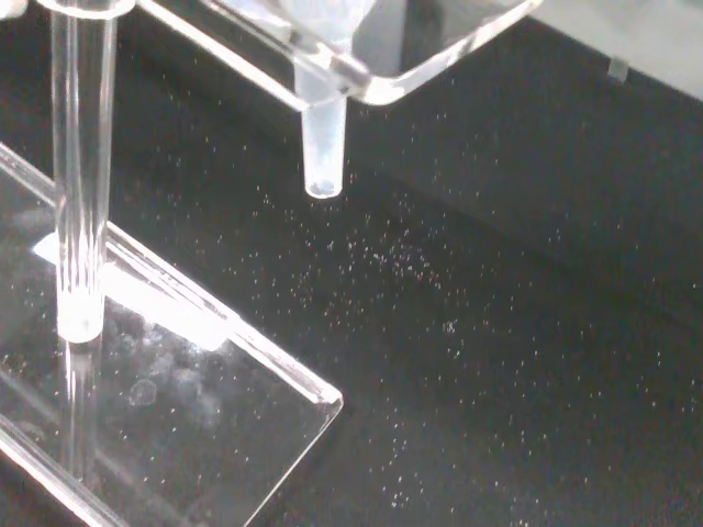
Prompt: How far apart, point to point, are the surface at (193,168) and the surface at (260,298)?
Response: The Euclidean distance from the surface at (193,168) to the surface at (260,298) measures 93 mm.

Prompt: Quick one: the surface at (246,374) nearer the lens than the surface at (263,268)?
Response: Yes.

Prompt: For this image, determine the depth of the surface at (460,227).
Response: The surface at (460,227) appears at a camera distance of 393 mm.

